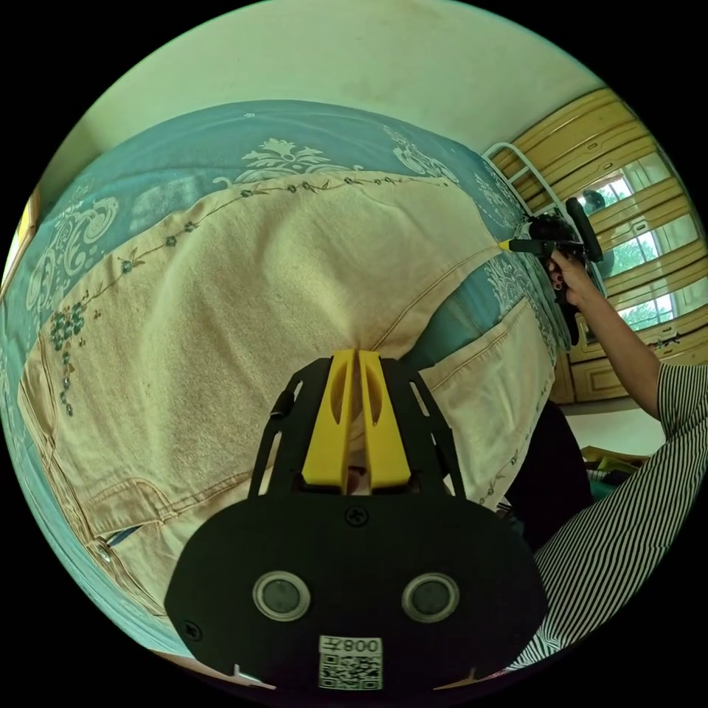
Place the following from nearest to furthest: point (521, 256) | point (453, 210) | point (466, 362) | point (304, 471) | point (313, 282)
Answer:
point (304, 471) < point (313, 282) < point (466, 362) < point (453, 210) < point (521, 256)

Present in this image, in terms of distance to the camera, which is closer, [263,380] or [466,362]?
[263,380]

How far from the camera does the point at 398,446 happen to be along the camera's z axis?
72mm

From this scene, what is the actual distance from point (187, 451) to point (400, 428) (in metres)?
0.168

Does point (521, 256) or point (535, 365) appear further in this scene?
point (521, 256)

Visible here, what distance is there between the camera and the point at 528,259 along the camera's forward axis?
47.2cm

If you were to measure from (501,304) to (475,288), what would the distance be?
95mm

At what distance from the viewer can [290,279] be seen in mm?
187

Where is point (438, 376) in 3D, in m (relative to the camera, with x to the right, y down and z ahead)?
(0.096, 0.018, 0.235)

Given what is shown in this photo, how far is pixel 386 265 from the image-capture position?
241 mm

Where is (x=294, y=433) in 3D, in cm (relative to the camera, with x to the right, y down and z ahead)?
(-2.4, 2.7, 7.5)

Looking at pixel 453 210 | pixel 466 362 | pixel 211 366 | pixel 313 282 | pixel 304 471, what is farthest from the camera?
pixel 453 210

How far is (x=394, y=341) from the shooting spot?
0.222 metres

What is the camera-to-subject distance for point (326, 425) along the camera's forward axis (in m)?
0.079

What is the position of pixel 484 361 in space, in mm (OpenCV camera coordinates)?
(195, 0, 285)

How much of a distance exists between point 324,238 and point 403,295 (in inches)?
4.55

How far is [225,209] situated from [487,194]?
872 millimetres

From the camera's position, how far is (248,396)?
154 mm

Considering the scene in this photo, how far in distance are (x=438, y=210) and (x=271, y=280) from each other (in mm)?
366

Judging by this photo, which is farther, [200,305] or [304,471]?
[200,305]

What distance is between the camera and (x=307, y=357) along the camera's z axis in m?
0.180

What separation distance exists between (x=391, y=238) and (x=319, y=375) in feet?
0.802

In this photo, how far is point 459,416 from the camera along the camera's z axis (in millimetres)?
239
